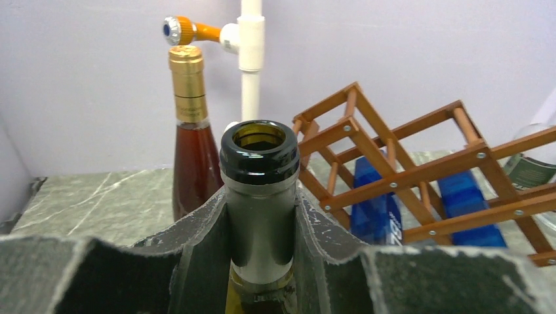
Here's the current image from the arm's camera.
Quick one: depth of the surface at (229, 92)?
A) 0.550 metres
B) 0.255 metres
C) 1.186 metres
A

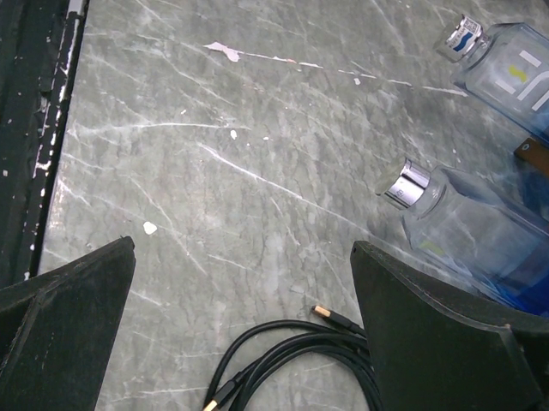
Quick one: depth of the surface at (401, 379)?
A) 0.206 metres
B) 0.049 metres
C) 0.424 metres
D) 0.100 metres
D

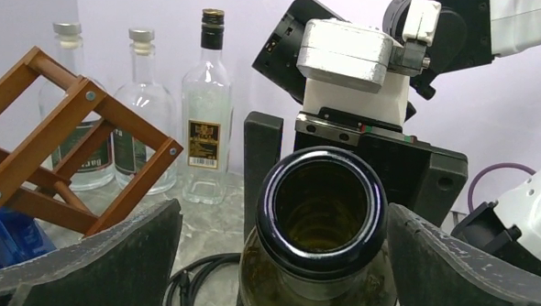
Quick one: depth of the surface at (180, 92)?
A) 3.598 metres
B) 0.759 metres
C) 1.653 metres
B

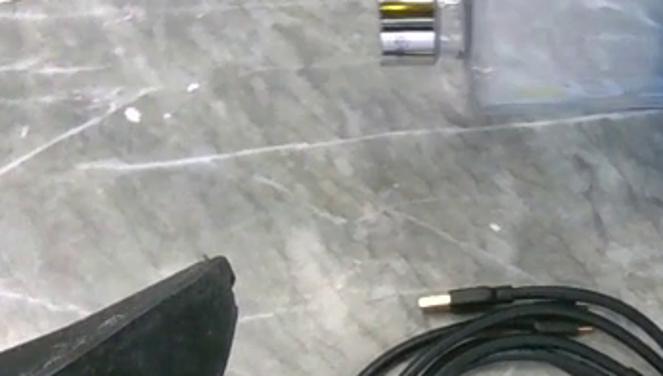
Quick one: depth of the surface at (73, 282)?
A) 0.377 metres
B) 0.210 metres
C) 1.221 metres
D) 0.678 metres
A

